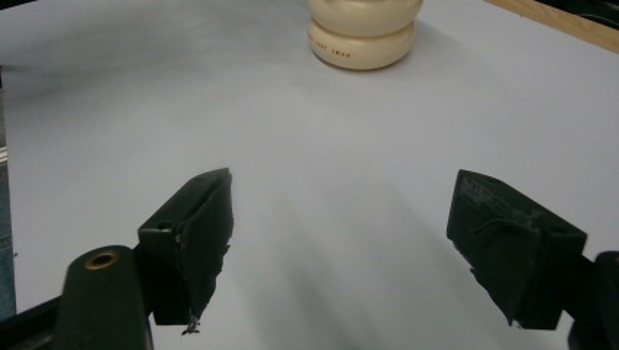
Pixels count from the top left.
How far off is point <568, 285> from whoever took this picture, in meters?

0.07 m

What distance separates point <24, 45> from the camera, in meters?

0.35 m

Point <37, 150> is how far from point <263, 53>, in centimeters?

21 cm

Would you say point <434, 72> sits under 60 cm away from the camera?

yes

